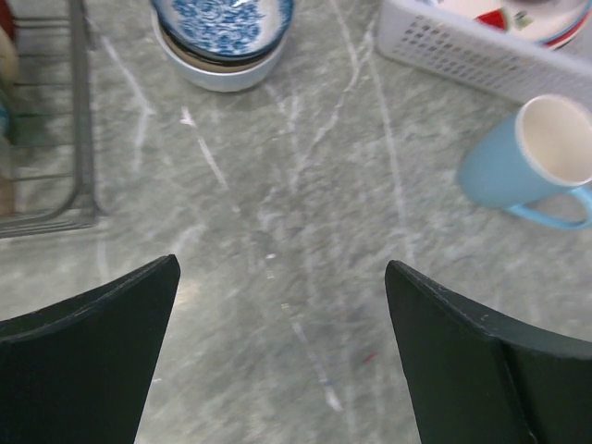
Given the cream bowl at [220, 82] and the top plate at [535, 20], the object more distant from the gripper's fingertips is the top plate.
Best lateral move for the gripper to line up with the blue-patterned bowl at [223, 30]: left.
